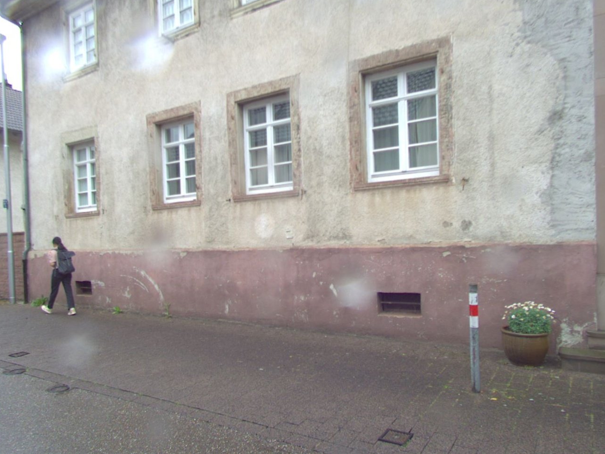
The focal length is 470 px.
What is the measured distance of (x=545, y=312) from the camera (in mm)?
4958

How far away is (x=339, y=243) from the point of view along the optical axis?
6566 millimetres

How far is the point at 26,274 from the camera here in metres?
10.7

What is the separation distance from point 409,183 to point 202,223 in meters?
3.56

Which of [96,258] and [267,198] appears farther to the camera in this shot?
[96,258]

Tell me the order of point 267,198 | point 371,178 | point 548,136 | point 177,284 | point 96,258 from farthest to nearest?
1. point 96,258
2. point 177,284
3. point 267,198
4. point 371,178
5. point 548,136

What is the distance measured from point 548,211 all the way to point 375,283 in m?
2.15

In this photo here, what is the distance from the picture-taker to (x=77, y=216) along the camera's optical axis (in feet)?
32.1

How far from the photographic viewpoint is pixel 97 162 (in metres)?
9.40

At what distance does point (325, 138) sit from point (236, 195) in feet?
5.69

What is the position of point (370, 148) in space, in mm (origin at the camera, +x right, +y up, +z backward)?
(922, 1046, -6542)

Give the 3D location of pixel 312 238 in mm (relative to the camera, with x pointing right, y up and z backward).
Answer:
(138, -160, -6784)

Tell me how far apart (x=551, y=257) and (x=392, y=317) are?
6.37ft

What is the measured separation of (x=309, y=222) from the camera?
6833 mm

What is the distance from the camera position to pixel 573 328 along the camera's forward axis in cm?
509

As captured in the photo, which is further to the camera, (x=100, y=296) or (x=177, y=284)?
(x=100, y=296)

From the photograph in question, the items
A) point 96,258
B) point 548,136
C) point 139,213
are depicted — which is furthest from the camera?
point 96,258

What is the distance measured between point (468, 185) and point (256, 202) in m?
3.13

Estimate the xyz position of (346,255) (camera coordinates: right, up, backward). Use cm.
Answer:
(59, -38, -642)

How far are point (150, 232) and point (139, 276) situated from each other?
2.82ft

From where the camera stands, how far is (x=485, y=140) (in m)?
5.61

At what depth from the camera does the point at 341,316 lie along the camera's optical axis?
646 centimetres
